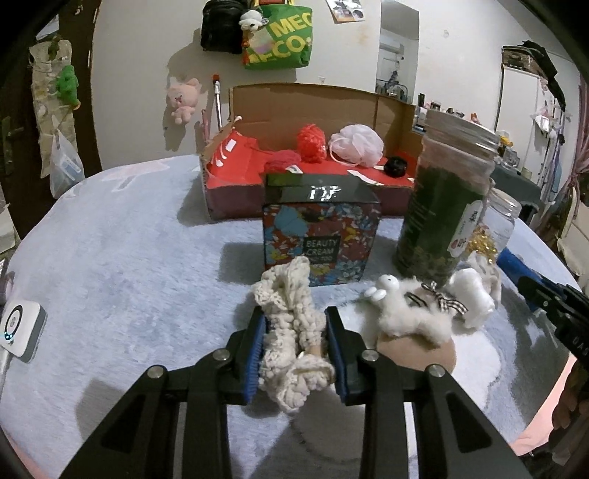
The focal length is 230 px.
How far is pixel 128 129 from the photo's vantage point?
0.909 metres

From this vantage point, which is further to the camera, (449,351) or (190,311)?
(190,311)

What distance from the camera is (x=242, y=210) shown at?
20.2 cm

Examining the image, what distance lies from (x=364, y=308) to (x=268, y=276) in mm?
70

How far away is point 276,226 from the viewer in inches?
4.72

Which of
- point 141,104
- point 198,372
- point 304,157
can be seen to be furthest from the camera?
point 141,104

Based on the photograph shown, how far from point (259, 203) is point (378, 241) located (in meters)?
0.113

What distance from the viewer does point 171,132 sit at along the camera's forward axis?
39.70 inches

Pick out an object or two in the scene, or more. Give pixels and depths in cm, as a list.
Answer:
- cream knitted scrunchie [293,339]: 9.5 cm
- pale fleece table cover [129,276]: 14.5 cm
- beauty cream tin [321,236]: 12.8 cm

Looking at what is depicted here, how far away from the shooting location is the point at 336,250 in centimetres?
13.7

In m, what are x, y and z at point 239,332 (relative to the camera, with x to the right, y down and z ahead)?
(-0.024, 0.034, 0.093)

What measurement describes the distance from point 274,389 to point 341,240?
0.090 m

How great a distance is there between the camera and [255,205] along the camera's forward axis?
0.200 meters

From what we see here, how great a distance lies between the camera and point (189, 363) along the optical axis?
0.340 feet

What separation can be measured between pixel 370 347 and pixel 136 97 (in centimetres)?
150.5

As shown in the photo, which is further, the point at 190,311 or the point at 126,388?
the point at 190,311

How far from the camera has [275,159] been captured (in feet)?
0.894

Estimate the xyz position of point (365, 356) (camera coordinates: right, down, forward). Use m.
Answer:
(0.026, 0.037, 0.075)
